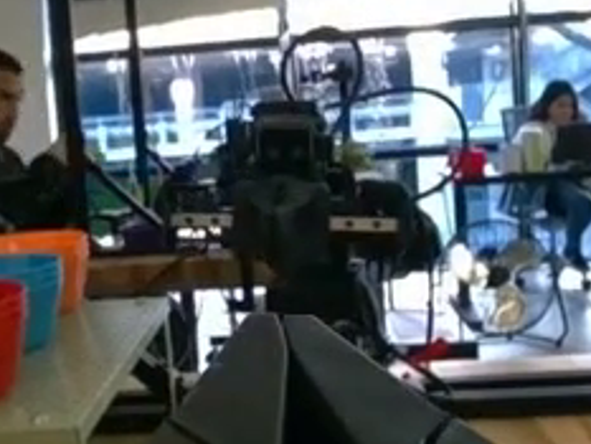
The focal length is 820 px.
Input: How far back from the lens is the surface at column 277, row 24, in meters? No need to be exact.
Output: Approx. 4.7 meters
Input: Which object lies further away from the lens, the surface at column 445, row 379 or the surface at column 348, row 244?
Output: The surface at column 445, row 379
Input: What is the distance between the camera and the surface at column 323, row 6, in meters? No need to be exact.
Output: Approx. 4.7 meters
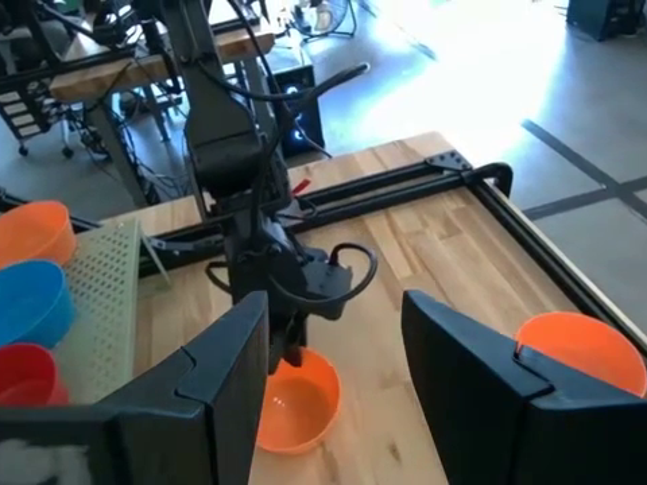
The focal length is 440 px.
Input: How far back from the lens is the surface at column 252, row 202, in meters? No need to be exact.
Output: Approx. 0.4 meters
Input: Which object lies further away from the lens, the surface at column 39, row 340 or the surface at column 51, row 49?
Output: The surface at column 51, row 49
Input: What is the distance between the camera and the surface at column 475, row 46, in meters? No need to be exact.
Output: Approx. 3.3 meters
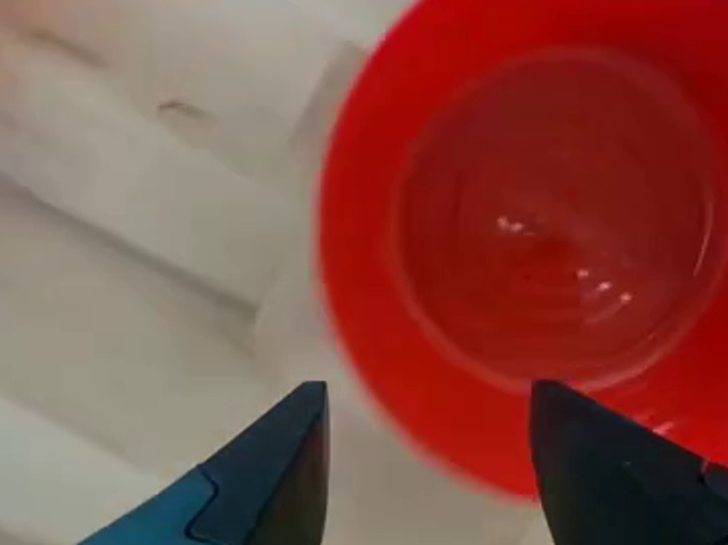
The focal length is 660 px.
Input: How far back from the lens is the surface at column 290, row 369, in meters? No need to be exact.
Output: Approx. 0.2 meters
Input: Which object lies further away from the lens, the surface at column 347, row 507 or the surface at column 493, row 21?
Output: The surface at column 347, row 507
